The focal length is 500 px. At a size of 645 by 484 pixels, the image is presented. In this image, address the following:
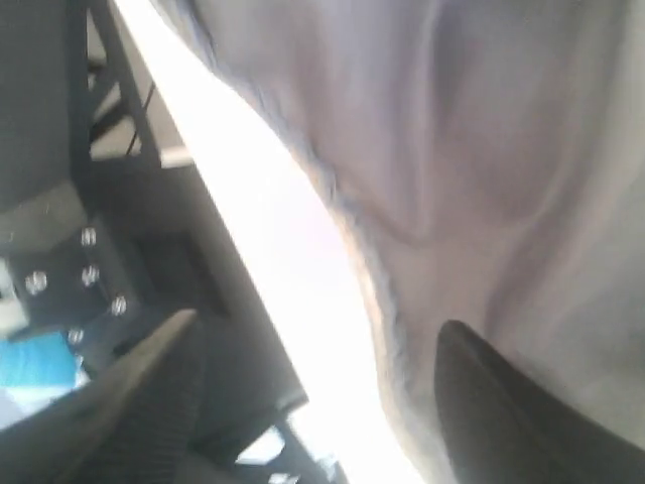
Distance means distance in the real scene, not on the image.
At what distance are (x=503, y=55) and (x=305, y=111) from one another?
111 millimetres

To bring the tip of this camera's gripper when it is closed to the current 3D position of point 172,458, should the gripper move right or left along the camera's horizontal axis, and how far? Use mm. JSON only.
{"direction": "left", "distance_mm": 29}

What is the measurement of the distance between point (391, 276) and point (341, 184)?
56 mm

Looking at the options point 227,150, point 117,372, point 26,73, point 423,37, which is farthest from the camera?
point 26,73

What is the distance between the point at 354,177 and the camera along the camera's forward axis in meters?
0.260

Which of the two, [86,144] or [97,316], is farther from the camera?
[86,144]

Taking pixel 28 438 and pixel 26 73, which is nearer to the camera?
pixel 28 438

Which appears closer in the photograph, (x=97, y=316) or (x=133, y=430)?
(x=133, y=430)

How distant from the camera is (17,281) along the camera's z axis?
28.8 cm

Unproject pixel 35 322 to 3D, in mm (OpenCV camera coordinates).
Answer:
(-163, 57, 287)

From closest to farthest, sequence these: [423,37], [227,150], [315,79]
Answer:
[423,37] → [315,79] → [227,150]

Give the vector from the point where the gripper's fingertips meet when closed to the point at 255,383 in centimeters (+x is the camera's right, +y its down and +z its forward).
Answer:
(-4.2, 7.2, 20.0)

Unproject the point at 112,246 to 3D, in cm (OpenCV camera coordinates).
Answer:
(-13.8, 1.6, 33.0)

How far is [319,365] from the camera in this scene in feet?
0.965

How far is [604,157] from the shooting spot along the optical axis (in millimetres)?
192

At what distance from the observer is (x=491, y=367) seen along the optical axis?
0.095 m

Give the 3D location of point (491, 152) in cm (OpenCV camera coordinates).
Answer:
(7.3, -3.0, 21.5)

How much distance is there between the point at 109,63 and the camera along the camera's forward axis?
423mm

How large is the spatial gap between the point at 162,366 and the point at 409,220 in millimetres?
171

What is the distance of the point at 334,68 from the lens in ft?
0.850

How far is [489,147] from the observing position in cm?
21.5

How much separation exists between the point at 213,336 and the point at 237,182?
0.104 metres

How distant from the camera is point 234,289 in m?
0.326

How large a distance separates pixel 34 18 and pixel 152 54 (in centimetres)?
11.8

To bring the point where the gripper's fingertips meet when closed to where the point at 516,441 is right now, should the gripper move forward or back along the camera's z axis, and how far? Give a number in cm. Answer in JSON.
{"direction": "back", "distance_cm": 4.3}

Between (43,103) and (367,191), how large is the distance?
0.318 meters

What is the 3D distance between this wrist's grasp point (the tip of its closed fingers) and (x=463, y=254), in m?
0.132
